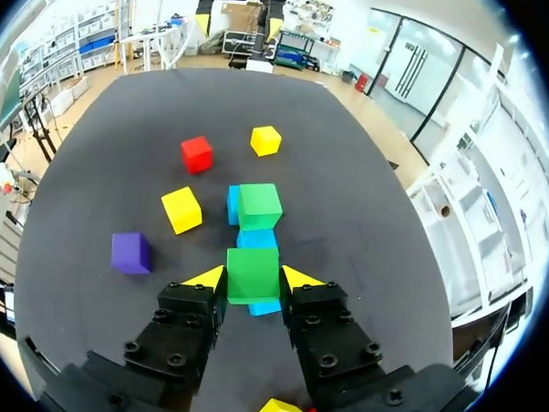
<question>Give the depth of the spot at pixel x=289, y=136 relative to the camera.</question>
<answer>0.314 metres</answer>
<question>Give the depth of the spot at pixel x=360, y=229 relative to the camera.</question>
<answer>0.242 metres</answer>
<question>Give the depth of the spot at pixel x=403, y=133 relative to the camera.</question>
<answer>2.937 metres</answer>
<question>Give the depth of the spot at pixel x=132, y=87 relative to the camera.</question>
<answer>0.309 metres</answer>
<question>Give the depth of the spot at pixel x=206, y=217 relative to the camera.</question>
<answer>0.195 metres</answer>
<question>Give the depth of the spot at pixel x=254, y=279 relative to the camera.</question>
<answer>0.102 metres</answer>
<question>So how far away from us is the spot at pixel x=139, y=140 in this picture?</question>
<answer>0.226 metres</answer>
